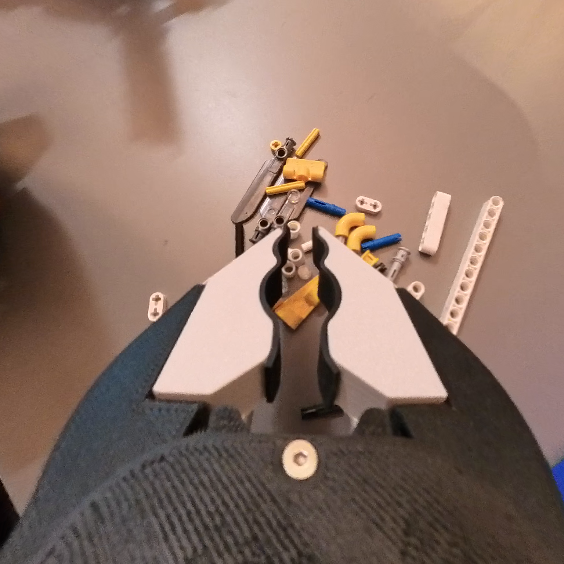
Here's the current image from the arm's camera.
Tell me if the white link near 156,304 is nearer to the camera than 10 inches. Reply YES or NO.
YES
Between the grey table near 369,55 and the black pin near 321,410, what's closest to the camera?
The black pin
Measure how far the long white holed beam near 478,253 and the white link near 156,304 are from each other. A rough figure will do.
About 7 inches
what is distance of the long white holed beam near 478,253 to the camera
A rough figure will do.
About 6 inches
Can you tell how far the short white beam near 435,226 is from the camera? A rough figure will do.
About 6 inches
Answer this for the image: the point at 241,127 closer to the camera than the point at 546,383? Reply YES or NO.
NO
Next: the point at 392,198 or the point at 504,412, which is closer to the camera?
The point at 504,412
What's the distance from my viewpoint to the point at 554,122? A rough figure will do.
About 7 inches
